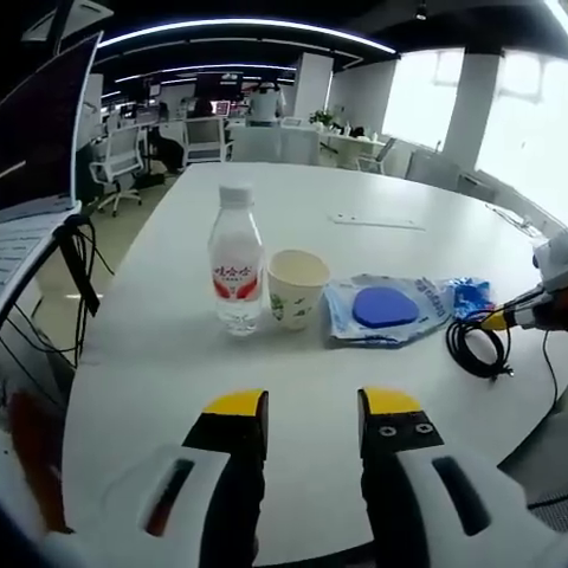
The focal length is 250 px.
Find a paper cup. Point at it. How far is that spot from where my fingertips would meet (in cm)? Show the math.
Where the fingertips would meet: at (309, 378), depth ≈ 12.4 cm
Paper cup: at (297, 272), depth ≈ 31.0 cm
Forward = object depth − fingertip depth = 31.0 − 12.4 = 18.6 cm
Right of the fingertips ≈ -1.8 cm
Down from the fingertips ≈ -6.2 cm
Straight-line distance = √(forward² + right² + down²) = √(18.6² + (-1.8)² + (-6.2)²) = 19.7 cm
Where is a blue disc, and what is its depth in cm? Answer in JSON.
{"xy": [381, 307], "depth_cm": 35.5}
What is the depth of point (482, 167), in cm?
226.8
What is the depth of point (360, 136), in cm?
330.1
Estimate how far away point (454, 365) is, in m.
0.30
